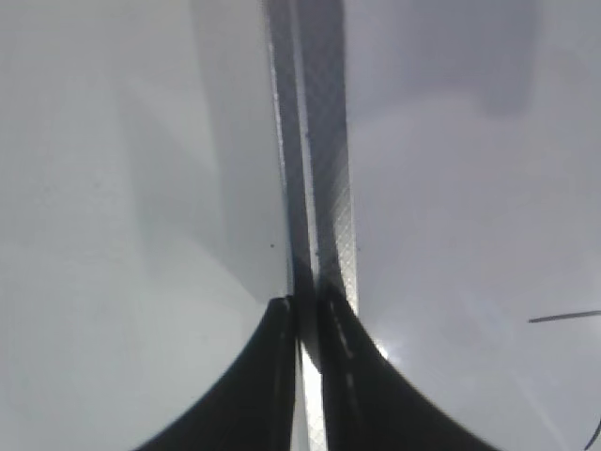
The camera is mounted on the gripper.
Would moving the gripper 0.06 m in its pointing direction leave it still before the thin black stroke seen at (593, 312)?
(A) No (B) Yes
A
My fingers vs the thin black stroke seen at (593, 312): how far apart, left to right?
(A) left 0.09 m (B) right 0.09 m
B
